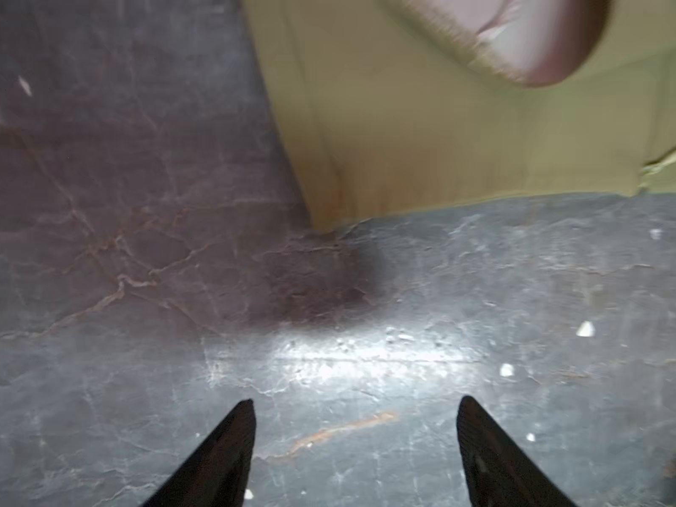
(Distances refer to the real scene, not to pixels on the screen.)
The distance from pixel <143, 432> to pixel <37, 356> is 5.1 centimeters.
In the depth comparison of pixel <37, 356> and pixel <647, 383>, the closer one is pixel <37, 356>.
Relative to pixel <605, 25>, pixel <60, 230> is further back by 2.8 centimeters.
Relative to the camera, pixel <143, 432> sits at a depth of 13.4 centimeters.
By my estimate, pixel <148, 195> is 11.8 centimeters from the camera.
